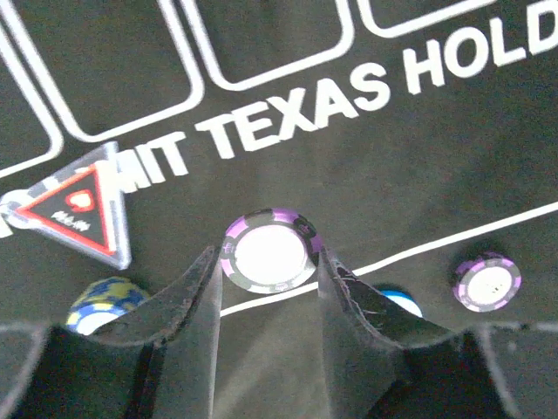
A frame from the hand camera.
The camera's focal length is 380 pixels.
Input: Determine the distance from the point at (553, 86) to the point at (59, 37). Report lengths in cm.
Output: 25.2 centimeters
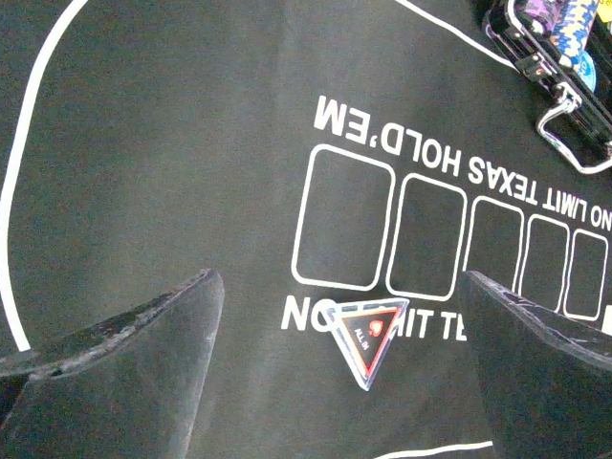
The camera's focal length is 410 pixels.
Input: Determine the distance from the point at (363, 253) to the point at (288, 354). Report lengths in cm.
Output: 8.6 centimeters
